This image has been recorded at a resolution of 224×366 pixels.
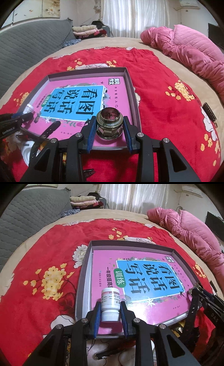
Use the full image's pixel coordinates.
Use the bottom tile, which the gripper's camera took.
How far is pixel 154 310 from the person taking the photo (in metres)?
0.13

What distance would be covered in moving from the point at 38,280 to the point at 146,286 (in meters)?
0.24

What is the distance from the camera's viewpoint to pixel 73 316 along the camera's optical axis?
11.6 centimetres

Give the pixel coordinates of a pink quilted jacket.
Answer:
(196, 237)

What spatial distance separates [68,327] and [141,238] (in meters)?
0.37

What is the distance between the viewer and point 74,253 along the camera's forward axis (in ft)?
0.68

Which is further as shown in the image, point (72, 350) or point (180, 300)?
point (180, 300)

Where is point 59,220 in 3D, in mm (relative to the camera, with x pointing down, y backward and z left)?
(-603, -567, 507)

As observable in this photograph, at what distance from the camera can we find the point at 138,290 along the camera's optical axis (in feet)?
0.51

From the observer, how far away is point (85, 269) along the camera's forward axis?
0.512ft

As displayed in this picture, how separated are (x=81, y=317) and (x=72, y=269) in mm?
119

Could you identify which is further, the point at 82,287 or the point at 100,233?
the point at 100,233

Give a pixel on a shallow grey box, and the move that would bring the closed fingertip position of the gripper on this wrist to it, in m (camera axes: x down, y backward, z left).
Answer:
(82, 280), offset (-0.037, -0.003, 0.047)

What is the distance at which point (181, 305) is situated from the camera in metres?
0.14

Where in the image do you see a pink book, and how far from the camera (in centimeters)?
(140, 282), 16.8 centimeters

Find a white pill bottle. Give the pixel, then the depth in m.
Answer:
(110, 301), 0.108 m

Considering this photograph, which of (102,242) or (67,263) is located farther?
(102,242)

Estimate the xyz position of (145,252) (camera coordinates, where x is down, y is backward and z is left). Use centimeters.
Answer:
(-9.3, -24.6, -10.9)

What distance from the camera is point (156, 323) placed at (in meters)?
0.12

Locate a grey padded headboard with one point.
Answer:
(28, 216)

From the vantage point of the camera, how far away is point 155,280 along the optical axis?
0.569 ft

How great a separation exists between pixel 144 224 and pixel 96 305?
0.66 m
